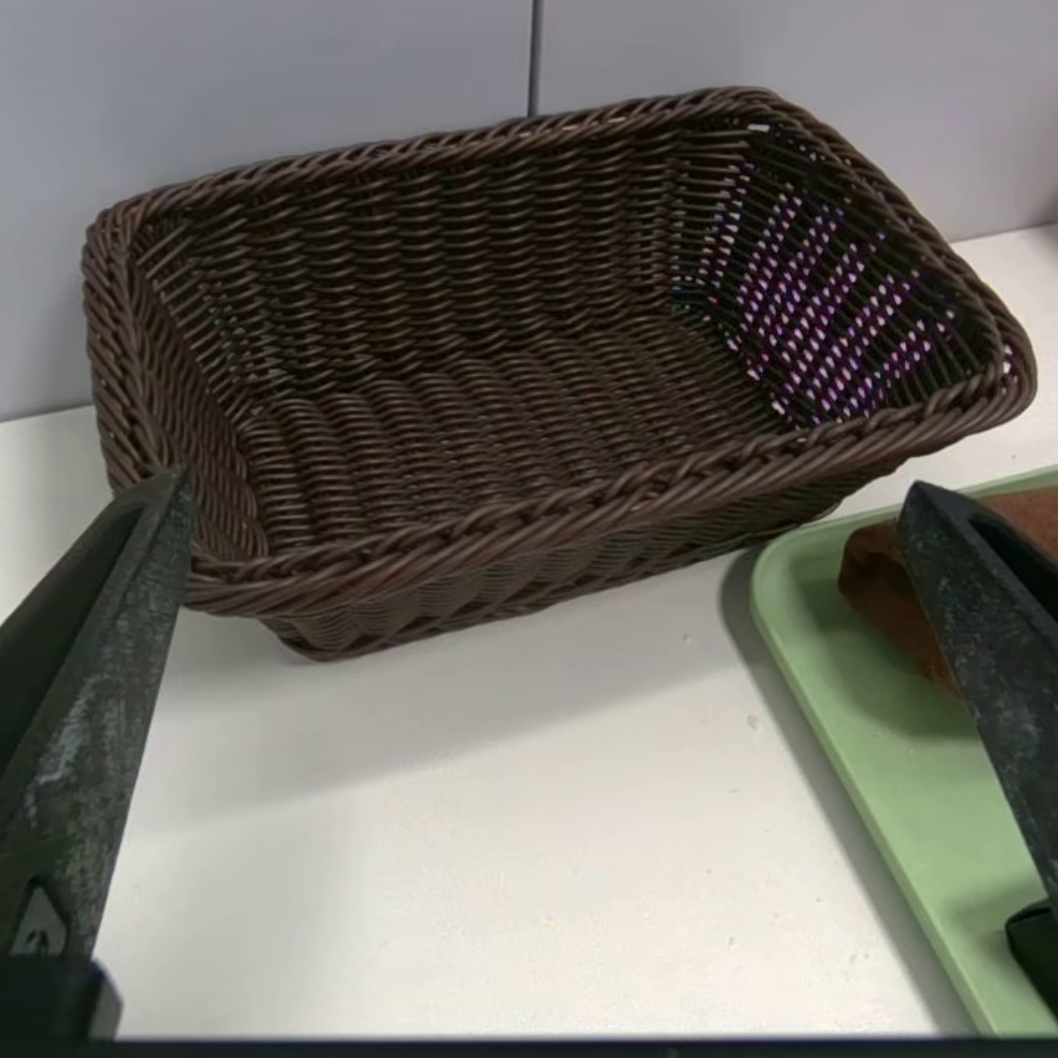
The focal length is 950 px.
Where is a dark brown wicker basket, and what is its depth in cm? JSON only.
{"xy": [545, 365], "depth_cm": 43.5}
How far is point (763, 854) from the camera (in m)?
0.31
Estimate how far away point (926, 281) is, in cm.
33.8
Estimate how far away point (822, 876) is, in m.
0.30
